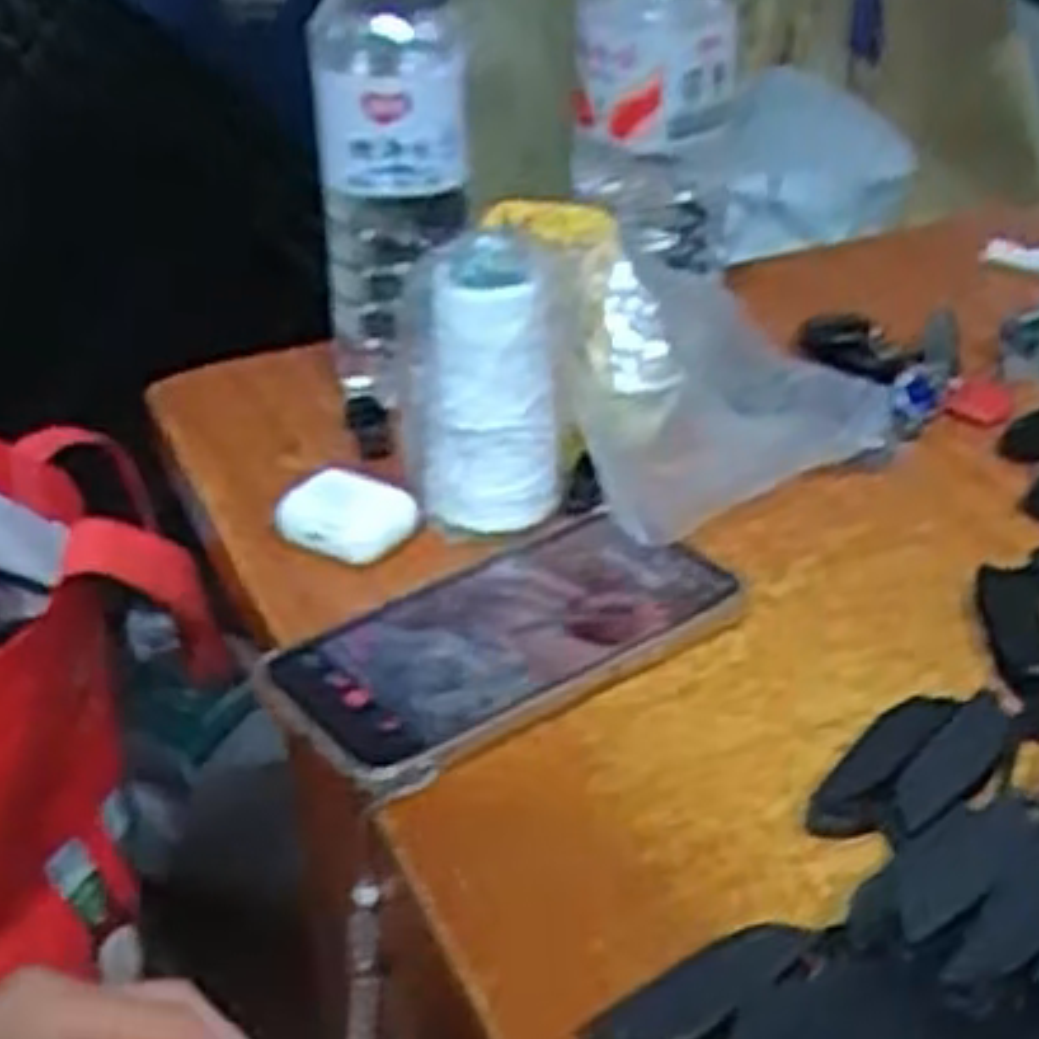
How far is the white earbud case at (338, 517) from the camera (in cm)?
61.4
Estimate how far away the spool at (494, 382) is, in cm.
59.7
